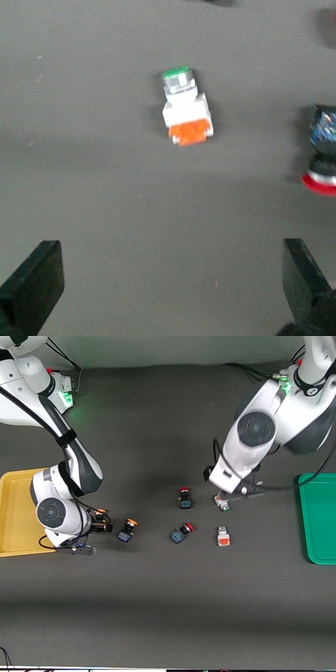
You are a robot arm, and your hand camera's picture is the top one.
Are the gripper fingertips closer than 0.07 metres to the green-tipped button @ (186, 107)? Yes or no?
No
